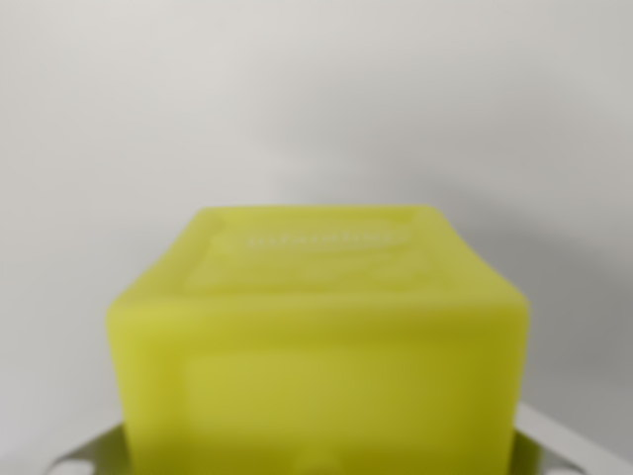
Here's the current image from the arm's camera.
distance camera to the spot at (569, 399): 217 mm
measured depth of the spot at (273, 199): 192 mm
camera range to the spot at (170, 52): 177 mm
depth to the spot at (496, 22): 174 mm
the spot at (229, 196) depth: 192 mm
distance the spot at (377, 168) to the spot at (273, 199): 41 mm
